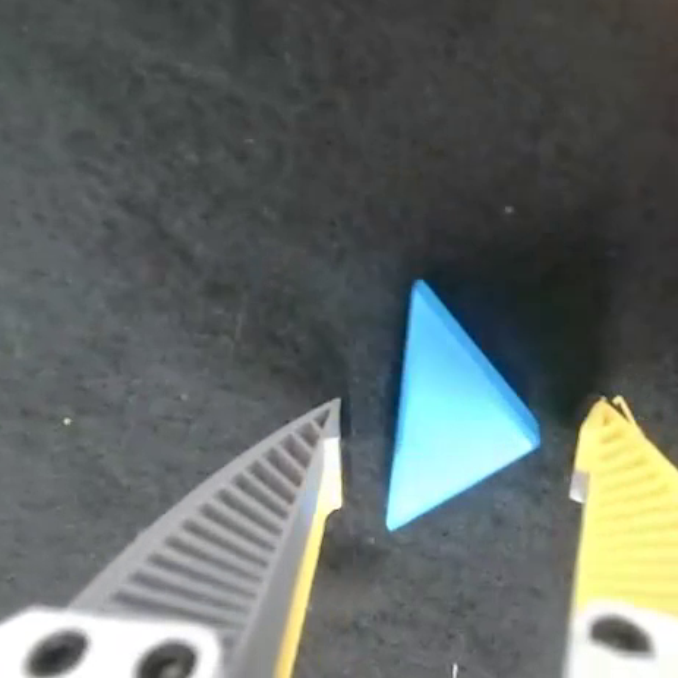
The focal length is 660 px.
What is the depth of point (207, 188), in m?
0.103
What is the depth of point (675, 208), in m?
0.102
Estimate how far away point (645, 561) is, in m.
0.085
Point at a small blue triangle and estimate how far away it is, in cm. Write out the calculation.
Pixel: (447, 407)
Edge pixels: (397, 404), (534, 418)
Apparent size = √((534 − 397)² + (418 − 404)²) = 138 px
Real size ≈ 2.4 cm
Distance = focal length × real size / apparent size = 660 × 2.4 / 138 = 11.5 cm
